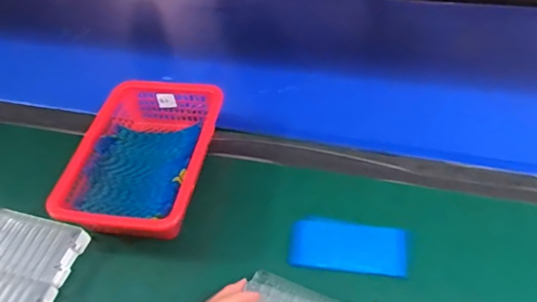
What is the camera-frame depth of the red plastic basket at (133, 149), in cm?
57.0
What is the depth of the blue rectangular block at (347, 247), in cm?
50.8
